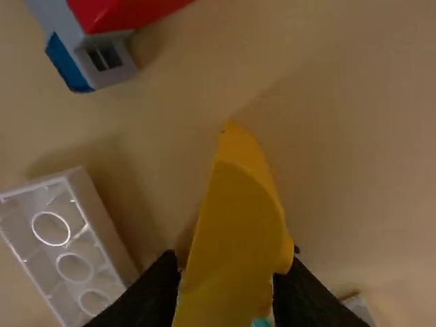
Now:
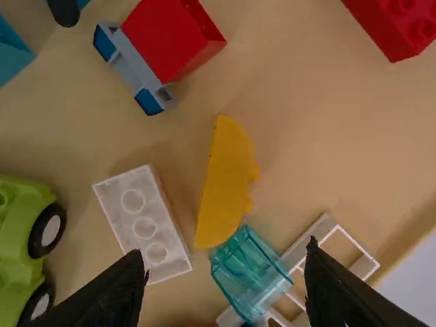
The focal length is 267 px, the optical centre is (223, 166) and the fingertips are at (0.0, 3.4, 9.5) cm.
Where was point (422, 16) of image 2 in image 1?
out of view
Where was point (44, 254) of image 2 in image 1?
out of view
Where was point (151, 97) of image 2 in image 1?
[68, 56]
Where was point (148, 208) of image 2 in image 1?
[77, 243]
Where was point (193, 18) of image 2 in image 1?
out of view
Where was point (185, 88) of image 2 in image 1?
[154, 47]
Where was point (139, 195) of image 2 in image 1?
[61, 223]
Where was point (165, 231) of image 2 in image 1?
[103, 278]
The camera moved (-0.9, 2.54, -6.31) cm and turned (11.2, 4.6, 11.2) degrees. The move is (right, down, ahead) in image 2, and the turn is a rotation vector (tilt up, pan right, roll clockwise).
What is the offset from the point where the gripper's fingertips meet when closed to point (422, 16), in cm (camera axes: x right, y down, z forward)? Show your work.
In image 1: out of view, so can't triangulate
Depth ≈ 12.6 cm
Right of the camera ≈ 9.5 cm
Down from the camera ≈ -7.2 cm
From the fingertips = (right, down, depth) − fingertips = (9.5, -7.2, 12.6) − (0.0, 3.4, 9.5) = (9.5, -10.6, 3.1) cm
Between the fingers? no
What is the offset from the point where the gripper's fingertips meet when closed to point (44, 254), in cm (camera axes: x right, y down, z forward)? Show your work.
In image 1: out of view, so can't triangulate
Depth ≈ 13.8 cm
Right of the camera ≈ -9.4 cm
Down from the camera ≈ 4.6 cm
From the fingertips = (right, down, depth) − fingertips = (-9.4, 4.6, 13.8) − (0.0, 3.4, 9.5) = (-9.4, 1.2, 4.3) cm
Between the fingers? no
